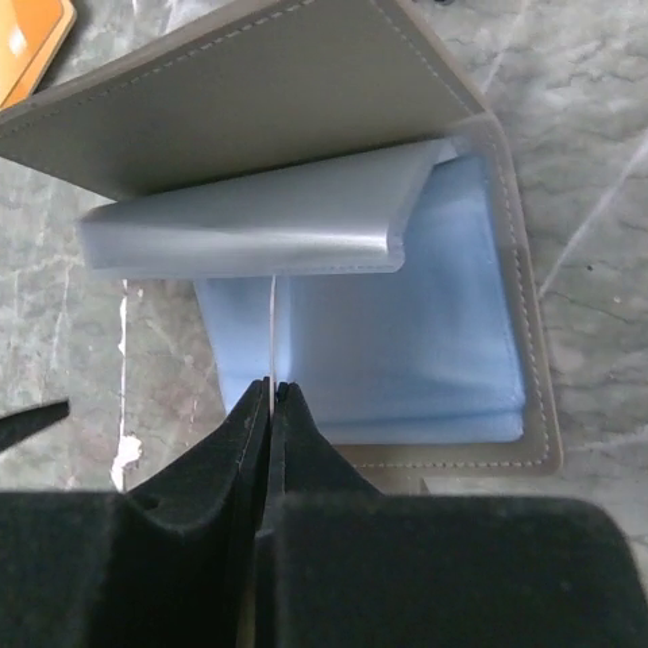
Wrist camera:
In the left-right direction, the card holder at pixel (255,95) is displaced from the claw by 0.3 centimetres left.
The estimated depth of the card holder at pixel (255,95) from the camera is 11.4 centimetres.
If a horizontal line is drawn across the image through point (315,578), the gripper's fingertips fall above it.
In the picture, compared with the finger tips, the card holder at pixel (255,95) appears higher.
